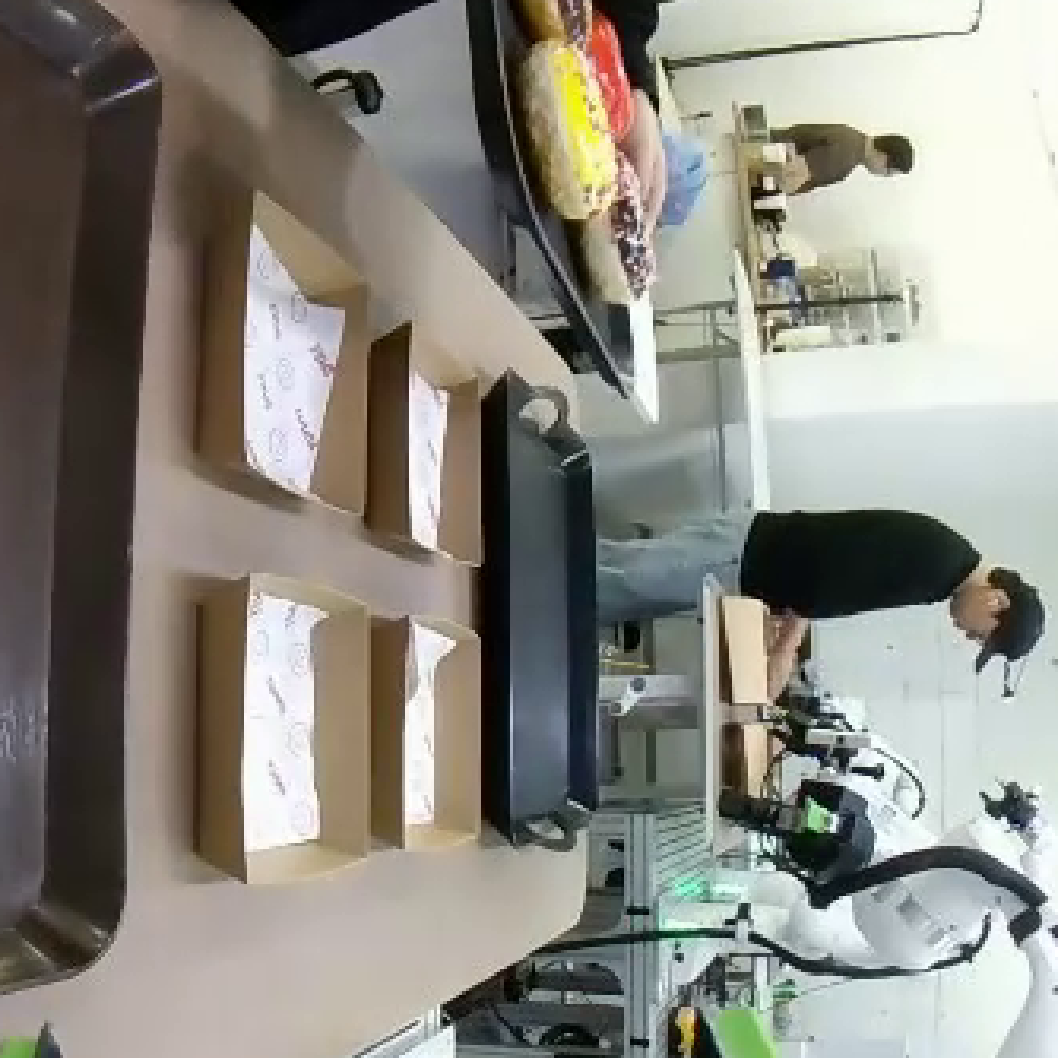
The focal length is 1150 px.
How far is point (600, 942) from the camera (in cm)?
238.3
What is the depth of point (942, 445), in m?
3.536
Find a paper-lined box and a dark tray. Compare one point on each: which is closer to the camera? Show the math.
Paper-lined box: at (283, 669), depth ~ 60.2 cm
Dark tray: at (552, 616), depth ~ 105.6 cm
Comparison: 60.2 < 105.6
Answer: paper-lined box
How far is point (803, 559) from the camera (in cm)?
239.6
